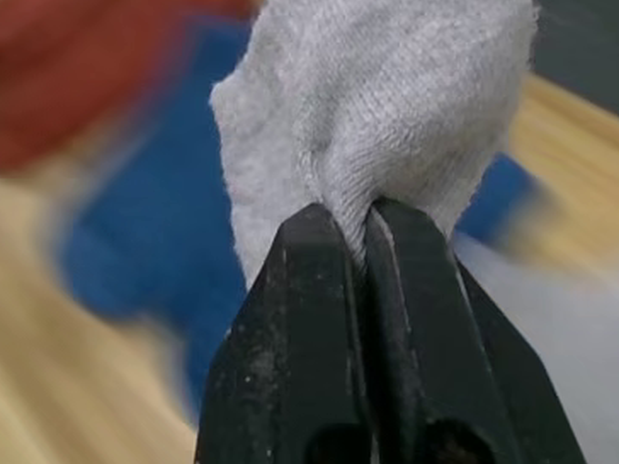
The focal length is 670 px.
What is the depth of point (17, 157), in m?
0.338
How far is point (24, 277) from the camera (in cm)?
30.0
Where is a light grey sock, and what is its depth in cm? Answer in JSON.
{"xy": [385, 33], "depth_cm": 9.7}
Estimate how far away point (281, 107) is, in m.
0.107
